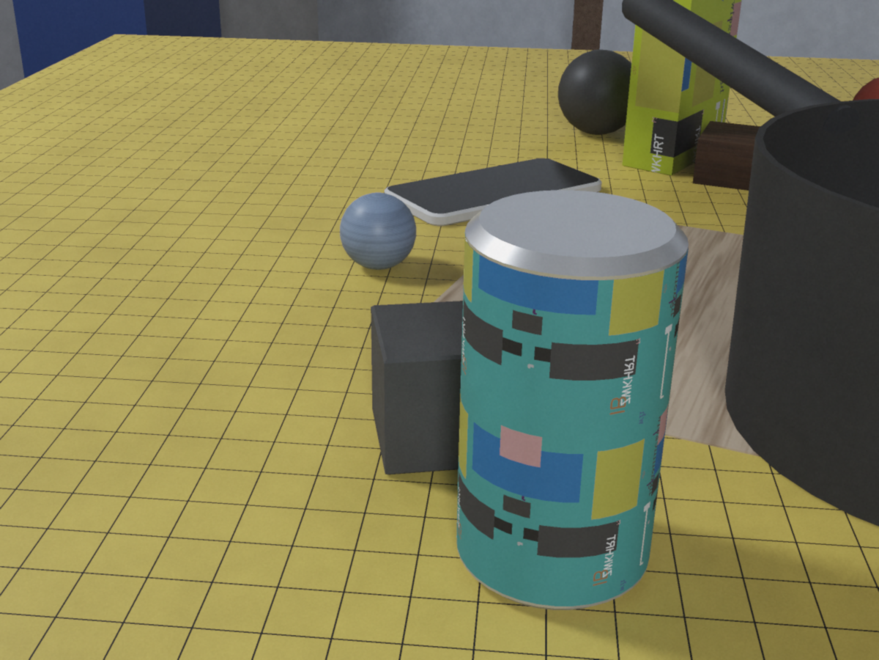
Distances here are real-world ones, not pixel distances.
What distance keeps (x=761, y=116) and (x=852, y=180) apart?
1.466 ft

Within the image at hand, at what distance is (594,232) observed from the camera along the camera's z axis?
0.998 ft

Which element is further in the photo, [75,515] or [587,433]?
[75,515]

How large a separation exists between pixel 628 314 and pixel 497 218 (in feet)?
0.166

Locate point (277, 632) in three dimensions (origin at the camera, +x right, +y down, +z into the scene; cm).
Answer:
(-5.1, 9.4, 32.9)

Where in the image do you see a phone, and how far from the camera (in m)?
[486,188], 0.704 m

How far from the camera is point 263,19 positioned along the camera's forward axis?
11.676 ft

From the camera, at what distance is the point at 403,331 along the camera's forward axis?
40.7 cm

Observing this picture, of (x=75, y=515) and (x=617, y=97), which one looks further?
(x=617, y=97)

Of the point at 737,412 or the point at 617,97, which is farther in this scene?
the point at 617,97

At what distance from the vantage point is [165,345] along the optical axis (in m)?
0.505

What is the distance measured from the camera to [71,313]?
0.536 m

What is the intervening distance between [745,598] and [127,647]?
19.8 cm

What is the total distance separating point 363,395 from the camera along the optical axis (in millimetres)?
465

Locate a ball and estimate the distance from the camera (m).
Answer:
(595, 92), 0.817 m

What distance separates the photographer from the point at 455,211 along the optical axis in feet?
2.169

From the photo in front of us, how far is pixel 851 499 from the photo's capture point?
38.6 cm

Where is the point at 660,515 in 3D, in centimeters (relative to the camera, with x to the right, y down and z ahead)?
(8.1, 6.8, 38.8)

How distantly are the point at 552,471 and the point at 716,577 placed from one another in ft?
0.278
